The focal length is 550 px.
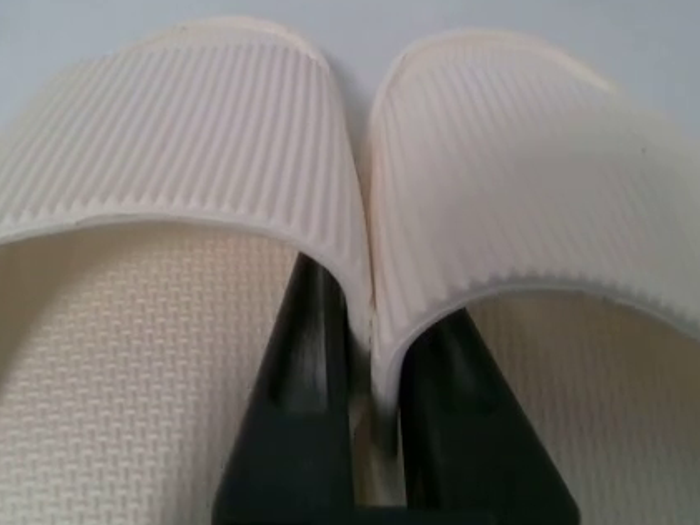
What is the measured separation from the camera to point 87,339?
130 millimetres

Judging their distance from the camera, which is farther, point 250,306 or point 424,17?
point 424,17

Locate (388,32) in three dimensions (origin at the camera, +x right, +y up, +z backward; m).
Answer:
(0.015, 0.093, -0.222)

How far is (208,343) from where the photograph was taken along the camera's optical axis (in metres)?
0.129

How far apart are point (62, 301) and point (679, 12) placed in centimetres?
25.1

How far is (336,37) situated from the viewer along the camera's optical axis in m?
0.220

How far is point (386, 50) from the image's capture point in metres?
0.217

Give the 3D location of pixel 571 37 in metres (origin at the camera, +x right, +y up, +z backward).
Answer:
(0.087, 0.089, -0.220)

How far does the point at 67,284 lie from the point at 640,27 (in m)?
0.230

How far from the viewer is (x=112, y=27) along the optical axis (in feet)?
0.737

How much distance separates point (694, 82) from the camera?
8.23 inches

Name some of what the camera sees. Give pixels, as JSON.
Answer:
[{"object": "cream slippers", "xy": [180, 160]}]

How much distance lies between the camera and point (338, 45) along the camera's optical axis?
218 mm

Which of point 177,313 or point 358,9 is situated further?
point 358,9

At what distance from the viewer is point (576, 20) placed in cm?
22.5

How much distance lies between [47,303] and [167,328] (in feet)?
0.103

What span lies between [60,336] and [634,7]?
24.4cm
